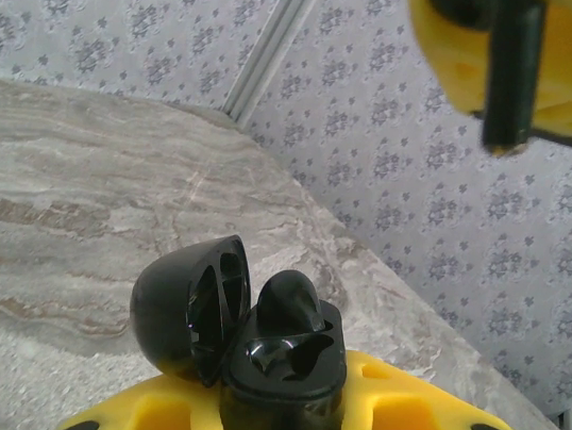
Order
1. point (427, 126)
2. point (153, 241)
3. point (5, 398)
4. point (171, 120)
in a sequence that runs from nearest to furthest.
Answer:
point (5, 398), point (153, 241), point (171, 120), point (427, 126)

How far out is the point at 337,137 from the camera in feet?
2.41

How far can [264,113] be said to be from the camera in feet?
2.67

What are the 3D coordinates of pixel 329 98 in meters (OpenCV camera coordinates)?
(0.075, -0.203, 0.736)

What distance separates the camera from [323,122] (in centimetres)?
74.7

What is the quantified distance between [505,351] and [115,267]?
571 millimetres

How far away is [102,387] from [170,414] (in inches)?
8.62

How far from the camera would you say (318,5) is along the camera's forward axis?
28.72 inches

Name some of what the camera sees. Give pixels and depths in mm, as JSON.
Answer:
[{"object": "charging case", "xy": [276, 366], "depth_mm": 70}]

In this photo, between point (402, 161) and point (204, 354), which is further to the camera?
point (402, 161)

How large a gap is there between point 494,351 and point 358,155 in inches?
14.66

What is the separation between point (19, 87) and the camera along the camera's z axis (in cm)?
45.8

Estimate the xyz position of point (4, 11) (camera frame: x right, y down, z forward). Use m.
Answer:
(-0.305, -0.220, 0.444)

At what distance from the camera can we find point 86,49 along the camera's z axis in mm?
539

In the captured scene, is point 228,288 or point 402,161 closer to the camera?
point 228,288

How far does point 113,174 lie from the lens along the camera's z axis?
0.43 m

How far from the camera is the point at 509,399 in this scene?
0.51 meters

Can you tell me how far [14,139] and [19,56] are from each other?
16.3 centimetres
